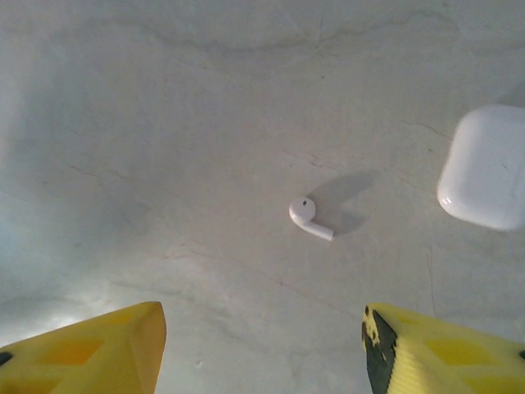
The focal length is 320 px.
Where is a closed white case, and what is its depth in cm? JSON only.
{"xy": [486, 168], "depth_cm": 15.5}
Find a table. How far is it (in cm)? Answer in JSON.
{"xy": [165, 123], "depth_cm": 23.2}
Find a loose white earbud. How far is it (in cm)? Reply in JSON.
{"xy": [311, 217], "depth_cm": 20.0}
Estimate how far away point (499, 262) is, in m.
0.174
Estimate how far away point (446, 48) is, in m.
0.175
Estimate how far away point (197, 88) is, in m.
0.223
